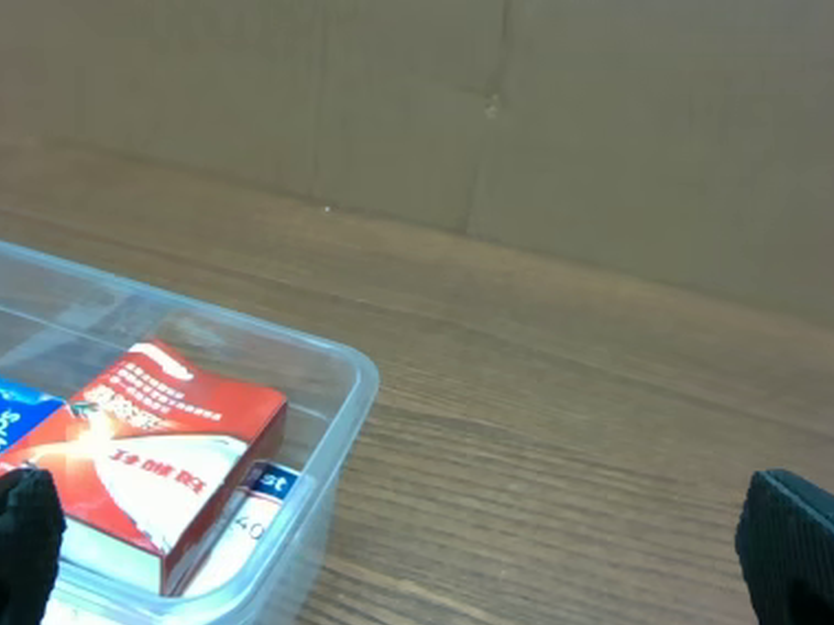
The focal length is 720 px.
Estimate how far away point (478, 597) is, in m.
0.305
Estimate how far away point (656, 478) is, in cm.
38.7
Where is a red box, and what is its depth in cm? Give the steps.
Location: (159, 439)
Edge pixels: (68, 403), (229, 514)
Apparent size = √((229 - 68)² + (514 - 403)²) = 196 px
True size ≈ 7.1 cm
Distance = focal length × true size / apparent size = 720 × 7.1 / 196 = 26.1 cm
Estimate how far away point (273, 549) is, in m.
0.199
